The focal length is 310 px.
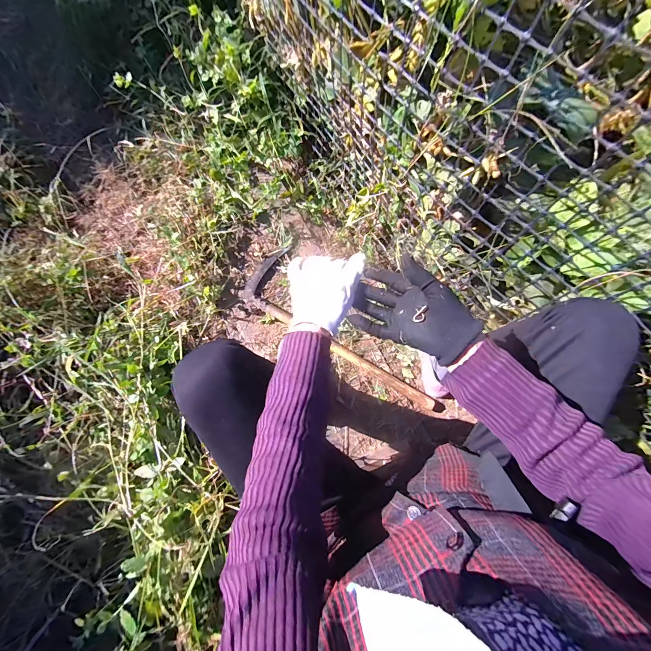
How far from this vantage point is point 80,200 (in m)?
0.93

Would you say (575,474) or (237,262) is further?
(237,262)

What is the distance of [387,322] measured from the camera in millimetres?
405

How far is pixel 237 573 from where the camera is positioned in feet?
0.79

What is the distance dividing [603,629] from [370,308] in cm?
32.9

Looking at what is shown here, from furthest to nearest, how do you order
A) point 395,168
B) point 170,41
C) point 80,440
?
1. point 170,41
2. point 80,440
3. point 395,168

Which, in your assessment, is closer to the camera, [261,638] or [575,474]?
[261,638]

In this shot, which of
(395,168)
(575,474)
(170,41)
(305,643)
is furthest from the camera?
(170,41)

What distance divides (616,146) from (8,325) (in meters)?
1.12

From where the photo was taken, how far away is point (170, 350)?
0.75 metres

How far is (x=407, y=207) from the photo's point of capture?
0.65 metres

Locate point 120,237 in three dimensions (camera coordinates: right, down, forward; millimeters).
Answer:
(-595, -256, 903)

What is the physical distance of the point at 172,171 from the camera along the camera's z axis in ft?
2.96

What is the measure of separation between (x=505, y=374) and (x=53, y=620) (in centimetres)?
82.4

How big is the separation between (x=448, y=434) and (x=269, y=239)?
2.334 ft

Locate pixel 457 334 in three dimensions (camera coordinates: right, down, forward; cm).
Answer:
(14.7, 1.0, 34.7)

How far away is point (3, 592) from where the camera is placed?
0.52m

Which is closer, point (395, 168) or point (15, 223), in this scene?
point (395, 168)

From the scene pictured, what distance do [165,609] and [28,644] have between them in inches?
8.51

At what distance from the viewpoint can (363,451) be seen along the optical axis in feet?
2.44

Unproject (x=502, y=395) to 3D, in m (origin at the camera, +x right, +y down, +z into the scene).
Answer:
(0.190, 0.075, 0.334)

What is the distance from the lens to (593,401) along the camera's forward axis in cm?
39.5

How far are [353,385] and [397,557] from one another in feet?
1.82
